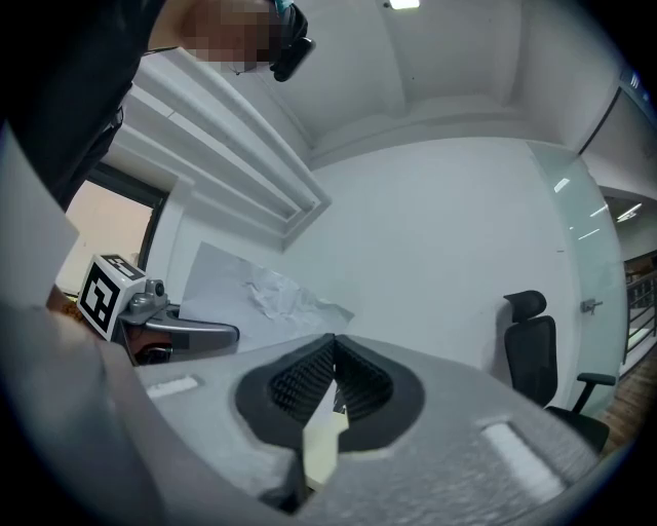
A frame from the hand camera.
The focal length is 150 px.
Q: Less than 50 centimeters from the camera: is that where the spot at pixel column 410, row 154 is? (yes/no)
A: No.
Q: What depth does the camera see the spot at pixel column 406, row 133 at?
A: 136.6 centimeters.
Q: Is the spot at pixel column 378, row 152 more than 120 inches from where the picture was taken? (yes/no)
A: No.
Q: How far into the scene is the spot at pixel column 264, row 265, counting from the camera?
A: 138.0 centimeters.
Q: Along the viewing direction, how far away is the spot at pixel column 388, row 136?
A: 145.4 centimeters.
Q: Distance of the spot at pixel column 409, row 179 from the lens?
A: 118.1 centimeters.
